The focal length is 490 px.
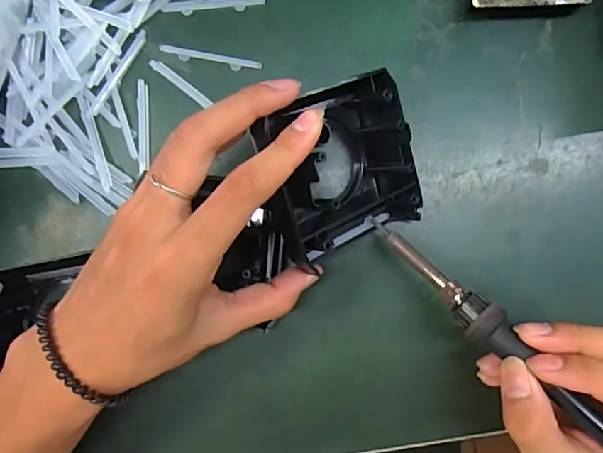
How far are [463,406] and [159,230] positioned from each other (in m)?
0.21

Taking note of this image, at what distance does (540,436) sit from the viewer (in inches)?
8.88

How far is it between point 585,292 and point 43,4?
0.39 meters

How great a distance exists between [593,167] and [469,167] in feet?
0.25

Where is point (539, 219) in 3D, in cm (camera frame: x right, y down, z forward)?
(14.8, -0.5, 30.4)

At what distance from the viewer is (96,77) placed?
30.9 centimetres

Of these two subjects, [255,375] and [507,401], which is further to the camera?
[255,375]

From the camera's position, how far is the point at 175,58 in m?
0.31

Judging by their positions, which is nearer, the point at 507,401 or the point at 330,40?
the point at 507,401

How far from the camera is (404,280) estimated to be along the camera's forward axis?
308 mm

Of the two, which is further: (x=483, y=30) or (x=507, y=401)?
(x=483, y=30)

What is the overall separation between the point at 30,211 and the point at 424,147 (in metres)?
0.26

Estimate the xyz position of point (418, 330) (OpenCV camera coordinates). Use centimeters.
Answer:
(7.3, 6.5, 30.6)

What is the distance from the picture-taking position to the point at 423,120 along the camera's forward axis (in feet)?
1.01

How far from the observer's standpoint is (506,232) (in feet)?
1.00

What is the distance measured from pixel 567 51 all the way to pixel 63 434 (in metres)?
0.36

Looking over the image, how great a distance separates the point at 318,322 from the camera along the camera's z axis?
31.3cm

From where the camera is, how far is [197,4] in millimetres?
311

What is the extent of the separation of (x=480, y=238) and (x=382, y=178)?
0.07m

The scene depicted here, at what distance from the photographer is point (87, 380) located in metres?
0.23

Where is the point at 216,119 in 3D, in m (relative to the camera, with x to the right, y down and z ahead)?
(-0.037, -0.046, 0.210)
